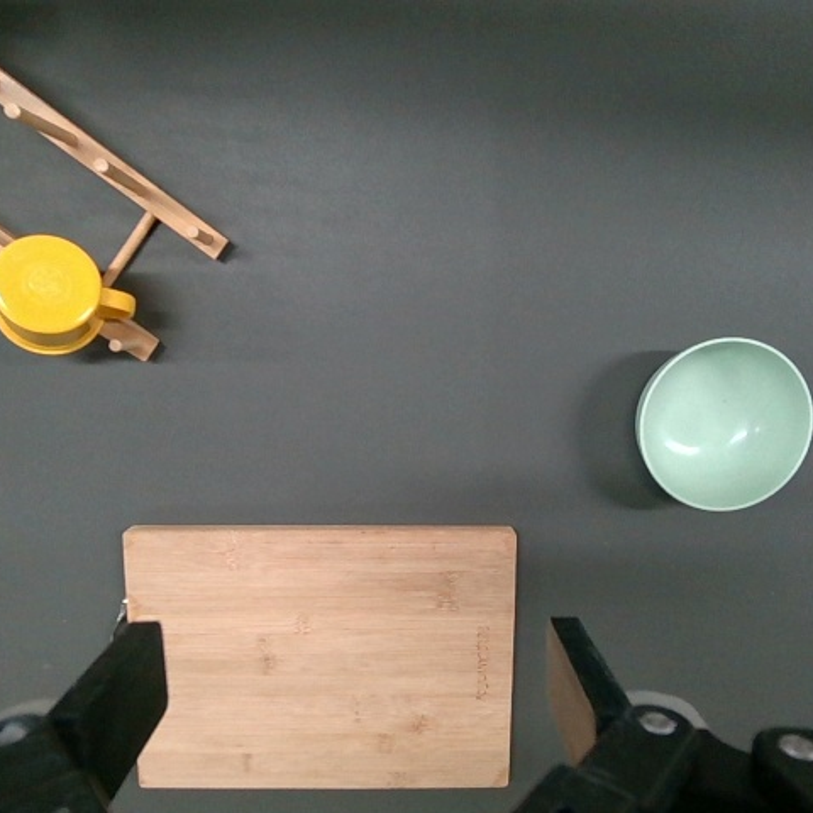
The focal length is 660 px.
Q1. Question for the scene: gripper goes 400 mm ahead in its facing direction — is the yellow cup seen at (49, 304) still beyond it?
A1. nope

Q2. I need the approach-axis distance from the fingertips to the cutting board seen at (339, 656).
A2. approx. 38.7 cm

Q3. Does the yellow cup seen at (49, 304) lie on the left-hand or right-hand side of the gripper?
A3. left

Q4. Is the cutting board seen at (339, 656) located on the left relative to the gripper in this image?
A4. yep

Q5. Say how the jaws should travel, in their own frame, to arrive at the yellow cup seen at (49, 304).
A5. left 22.3 cm, up 11.1 cm, forward 27.9 cm

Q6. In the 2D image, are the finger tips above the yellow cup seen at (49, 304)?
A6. nope

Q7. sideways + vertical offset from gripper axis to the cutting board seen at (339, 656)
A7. left 4.2 cm, down 18.2 cm

